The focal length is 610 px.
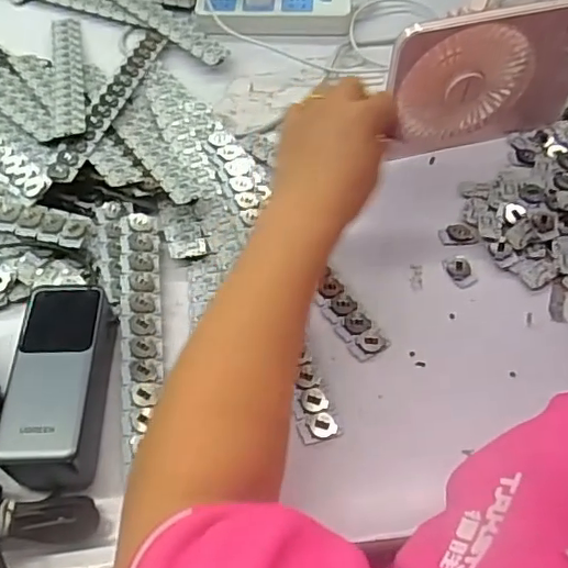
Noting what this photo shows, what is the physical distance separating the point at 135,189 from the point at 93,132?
0.075 m

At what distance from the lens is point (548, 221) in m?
0.501

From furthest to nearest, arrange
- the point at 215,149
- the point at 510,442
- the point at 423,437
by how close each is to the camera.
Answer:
the point at 215,149 > the point at 423,437 > the point at 510,442

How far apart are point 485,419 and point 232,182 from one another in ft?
0.899

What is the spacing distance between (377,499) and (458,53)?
352mm

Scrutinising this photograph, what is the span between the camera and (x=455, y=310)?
48.0 centimetres

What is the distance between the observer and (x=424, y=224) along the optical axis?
0.523m

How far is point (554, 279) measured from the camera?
48.8 cm

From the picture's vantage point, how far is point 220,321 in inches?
13.95

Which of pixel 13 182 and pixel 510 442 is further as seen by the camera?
pixel 13 182

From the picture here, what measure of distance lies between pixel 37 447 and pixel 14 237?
7.16 inches

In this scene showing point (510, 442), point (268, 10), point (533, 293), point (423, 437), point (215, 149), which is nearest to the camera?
point (510, 442)

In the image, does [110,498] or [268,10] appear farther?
[268,10]

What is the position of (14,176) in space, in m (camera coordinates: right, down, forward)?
(-0.221, -0.089, 0.495)

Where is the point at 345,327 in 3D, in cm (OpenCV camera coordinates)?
(4.6, 3.3, 46.5)

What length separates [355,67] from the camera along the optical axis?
63.1 cm

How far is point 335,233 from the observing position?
0.392 metres

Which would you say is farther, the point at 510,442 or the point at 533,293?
the point at 533,293

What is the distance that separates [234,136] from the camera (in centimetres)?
56.6

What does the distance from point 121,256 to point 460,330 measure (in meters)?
0.269

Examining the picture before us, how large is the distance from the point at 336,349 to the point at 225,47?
1.155ft

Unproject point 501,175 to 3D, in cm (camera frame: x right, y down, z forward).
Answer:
(19.0, -9.5, 54.2)

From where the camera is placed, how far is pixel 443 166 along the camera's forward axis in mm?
558
